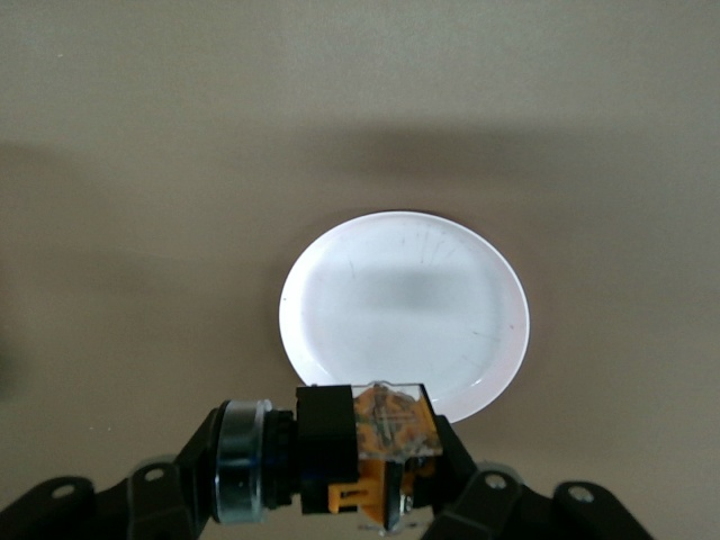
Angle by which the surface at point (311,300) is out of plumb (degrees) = 74
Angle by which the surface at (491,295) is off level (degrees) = 13
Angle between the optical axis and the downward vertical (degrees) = 24
